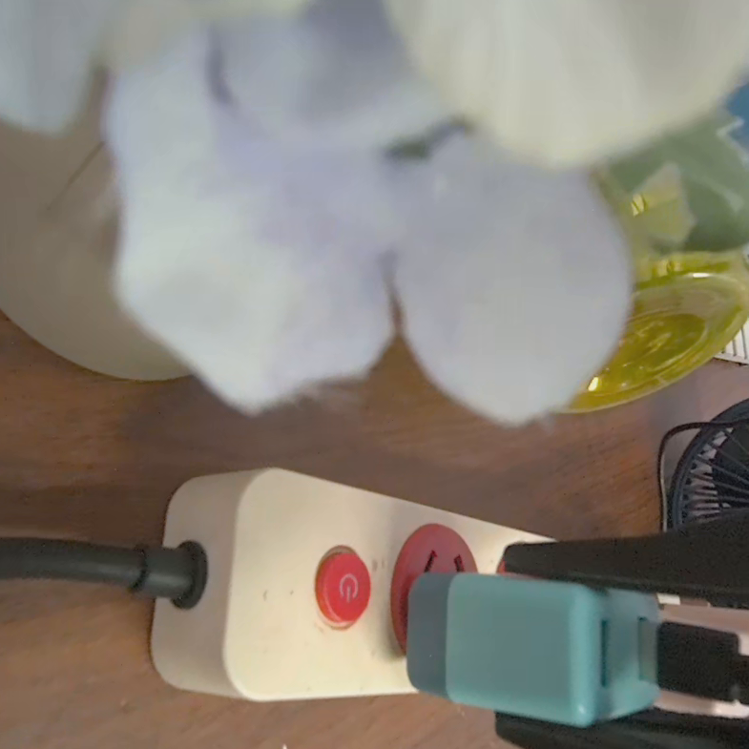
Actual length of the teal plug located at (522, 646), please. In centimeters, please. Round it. 6 cm
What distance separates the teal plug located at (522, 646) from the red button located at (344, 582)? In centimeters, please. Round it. 4 cm
